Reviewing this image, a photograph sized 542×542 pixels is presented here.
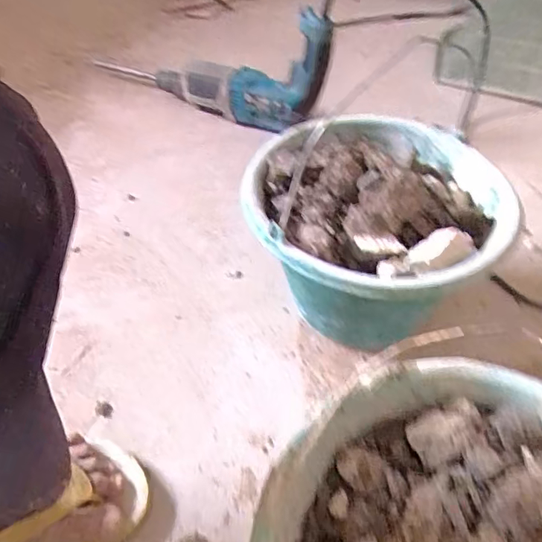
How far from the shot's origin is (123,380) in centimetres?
55.1

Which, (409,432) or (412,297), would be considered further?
(412,297)

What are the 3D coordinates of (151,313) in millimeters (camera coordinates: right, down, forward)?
(-148, 52, 604)

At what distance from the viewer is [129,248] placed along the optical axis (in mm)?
694

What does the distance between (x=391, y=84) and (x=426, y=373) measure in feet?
3.020

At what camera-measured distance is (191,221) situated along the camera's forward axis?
726 millimetres

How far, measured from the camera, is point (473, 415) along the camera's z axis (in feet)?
1.165

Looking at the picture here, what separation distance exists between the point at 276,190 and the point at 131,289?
260 mm

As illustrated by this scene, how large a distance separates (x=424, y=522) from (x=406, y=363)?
108mm

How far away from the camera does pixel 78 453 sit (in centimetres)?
46.1

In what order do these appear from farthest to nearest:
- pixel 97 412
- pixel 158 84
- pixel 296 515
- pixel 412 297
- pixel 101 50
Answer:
1. pixel 101 50
2. pixel 158 84
3. pixel 97 412
4. pixel 412 297
5. pixel 296 515

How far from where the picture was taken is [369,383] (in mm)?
350

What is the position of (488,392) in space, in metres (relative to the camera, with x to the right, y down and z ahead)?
(0.156, 0.087, 0.351)

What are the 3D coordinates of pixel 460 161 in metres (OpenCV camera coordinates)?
(0.213, -0.124, 0.542)

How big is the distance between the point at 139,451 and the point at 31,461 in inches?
6.35

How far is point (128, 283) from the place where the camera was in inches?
25.55

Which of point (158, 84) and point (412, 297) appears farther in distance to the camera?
point (158, 84)

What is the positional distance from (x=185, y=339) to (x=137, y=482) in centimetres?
16.7

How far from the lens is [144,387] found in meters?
0.543

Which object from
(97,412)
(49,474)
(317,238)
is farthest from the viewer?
(97,412)

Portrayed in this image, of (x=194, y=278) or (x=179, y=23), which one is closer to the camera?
(x=194, y=278)

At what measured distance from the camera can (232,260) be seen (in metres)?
0.664

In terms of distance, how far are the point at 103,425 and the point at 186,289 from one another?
0.632 ft
